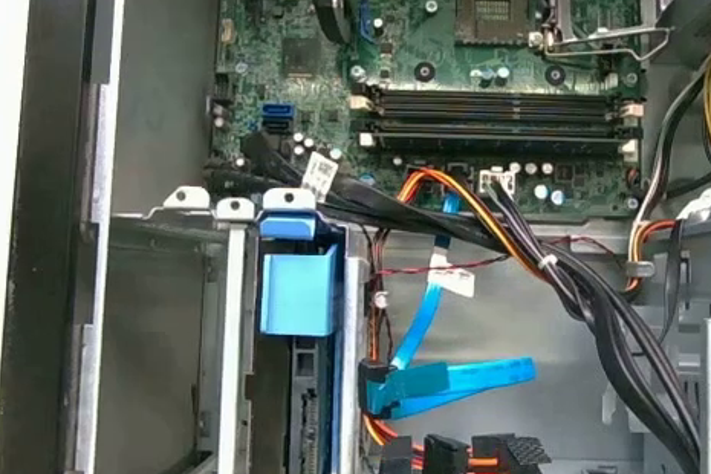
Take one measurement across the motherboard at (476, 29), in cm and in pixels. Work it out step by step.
Physical size ≈ 24.3 cm
Opposite edges: (221, 12), (650, 42)
Apparent size = √((650 - 221)² + (42 - 12)²) = 430 px
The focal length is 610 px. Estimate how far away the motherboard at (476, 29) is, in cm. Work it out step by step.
Distance from the camera = focal length × physical size / apparent size = 610 × 24.3 / 430 = 34.5 cm
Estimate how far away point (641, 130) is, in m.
0.325
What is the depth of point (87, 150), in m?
0.189
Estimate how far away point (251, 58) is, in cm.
34.8
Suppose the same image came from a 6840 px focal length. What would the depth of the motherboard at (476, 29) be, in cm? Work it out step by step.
Distance from the camera = focal length × physical size / apparent size = 6840 × 24.3 / 430 = 386.5 cm
